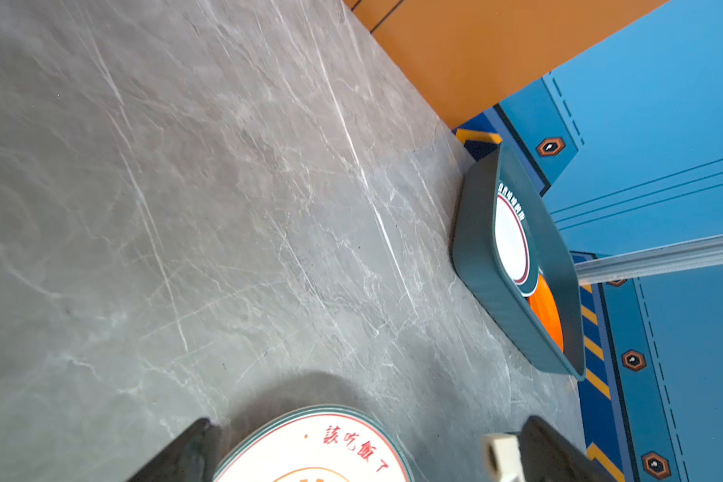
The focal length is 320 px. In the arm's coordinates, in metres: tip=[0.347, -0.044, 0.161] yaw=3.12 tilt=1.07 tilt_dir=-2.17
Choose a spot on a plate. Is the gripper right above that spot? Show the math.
Plate: pixel (315, 481)
Where the gripper would land: (196, 412)
Error right in the picture ≈ 0.080 m
Error up in the picture ≈ -0.044 m
Picture right, in the arm's axes = (cos(yaw), sin(yaw)) = (cos(3.12), sin(3.12)) = (-1.000, 0.022)
Picture up, in the arm's axes = (-sin(yaw), cos(yaw)) = (-0.022, -1.000)
Move = error right * picture right + error up * picture up = 0.080 * (-1.000, 0.022) + (-0.044) * (-0.022, -1.000) = (-0.079, 0.046) m
New position = tip + move = (0.347, -0.044) + (-0.079, 0.046) = (0.268, 0.002) m
Distance to move = sqrt((-0.079)^2 + 0.046^2) = 0.091 m
Lined up (within 0.02 m)? 0.091 >= 0.02, so no
